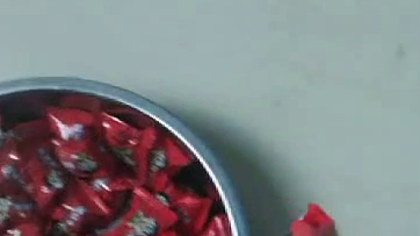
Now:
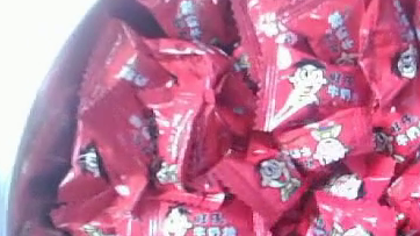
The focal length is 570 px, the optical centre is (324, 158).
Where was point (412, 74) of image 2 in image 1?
[66, 184]
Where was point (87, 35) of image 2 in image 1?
out of view
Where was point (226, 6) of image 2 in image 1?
out of view
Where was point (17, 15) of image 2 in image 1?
out of view
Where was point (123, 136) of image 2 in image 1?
out of view
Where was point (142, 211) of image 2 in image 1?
out of view
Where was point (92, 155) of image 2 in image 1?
out of view
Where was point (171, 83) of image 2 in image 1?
out of view
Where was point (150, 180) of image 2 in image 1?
out of view
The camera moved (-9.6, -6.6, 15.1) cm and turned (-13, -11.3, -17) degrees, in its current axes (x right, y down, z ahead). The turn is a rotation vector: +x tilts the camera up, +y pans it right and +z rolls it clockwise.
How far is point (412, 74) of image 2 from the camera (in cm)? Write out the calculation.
Match in image 1: (66, 184)
Lens distortion: small
Corrected for the turn = (66, 184) rotated by (13, 11.3, 17) degrees = (208, -1)
Parallax in x = 208 - 412 = -204 px
Pixels from centre = 208 - 324 = -116 px
Depth = (focal length × move right - pixels from centre × move ahead) / parallax = (570 × (-9.6) - (-116) × 15.1) / (-204) = (-5472 - (-1751.6)) / (-204) = -3720.4 / (-204) = 18.2 cm
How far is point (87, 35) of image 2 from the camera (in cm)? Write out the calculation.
Match in image 1: out of view, so can't triangulate
Depth ≈ 19.4 cm
